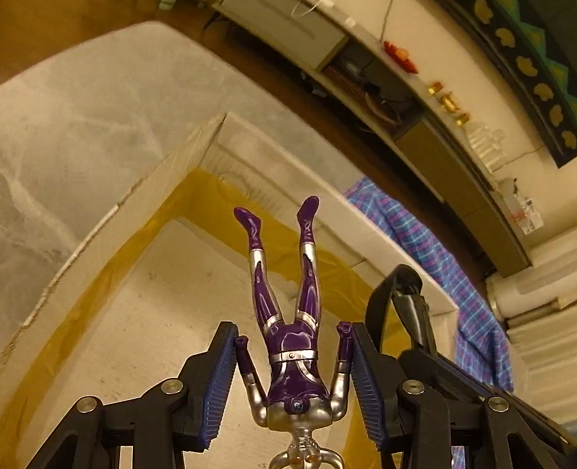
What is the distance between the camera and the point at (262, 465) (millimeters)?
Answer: Roughly 177 mm
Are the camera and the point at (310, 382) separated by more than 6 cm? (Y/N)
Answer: Y
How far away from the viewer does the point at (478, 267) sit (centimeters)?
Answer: Roughly 168 cm
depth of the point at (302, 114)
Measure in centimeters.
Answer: Roughly 130 cm
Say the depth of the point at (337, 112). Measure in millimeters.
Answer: Roughly 1470 mm
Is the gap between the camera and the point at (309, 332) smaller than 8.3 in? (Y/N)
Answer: Y
